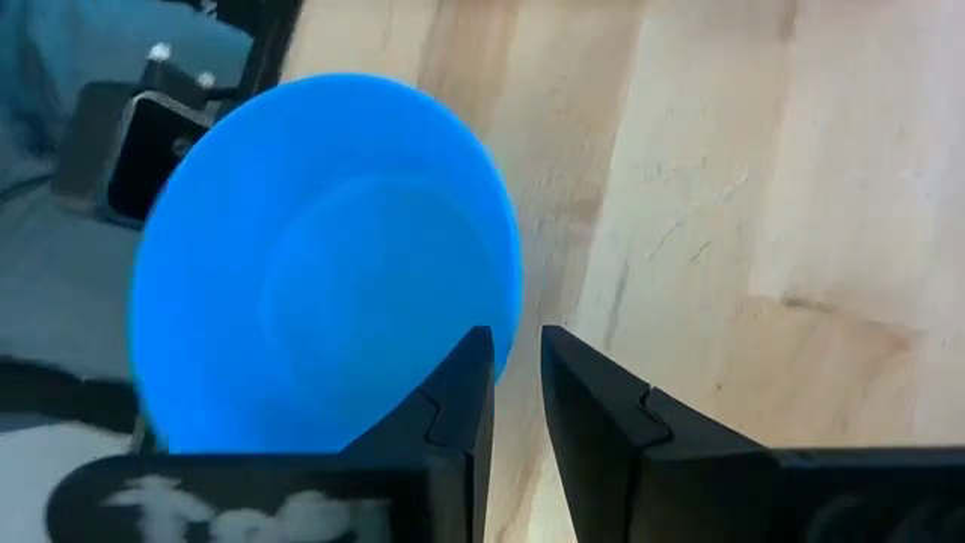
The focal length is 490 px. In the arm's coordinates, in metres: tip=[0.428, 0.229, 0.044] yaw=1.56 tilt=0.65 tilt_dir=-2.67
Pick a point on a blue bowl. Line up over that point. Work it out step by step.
Blue bowl: pixel (329, 249)
Going straight down, the gripper lands at: (564, 358)
Error right in the image ≈ -0.066 m
Error up in the image ≈ 0.033 m
Image right, in the arm's axes = (cos(yaw), sin(yaw)) = (cos(1.56), sin(1.56)) = (0.011, 1.000)
Image up, in the arm's axes = (-sin(yaw), cos(yaw)) = (-1.000, 0.011)
Move = error right × image right + error up × image up = -0.066 × (0.011, 1.000) + 0.033 × (-1.000, 0.011) = (-0.034, -0.066) m
Target = tip + move = (0.428, 0.229) + (-0.034, -0.066) = (0.394, 0.163) m
Distance to move = √((-0.034)² + (-0.066)²) = 0.074 m
Lined up before moving (within 0.02 m)? 0.074 ≥ 0.02, so no
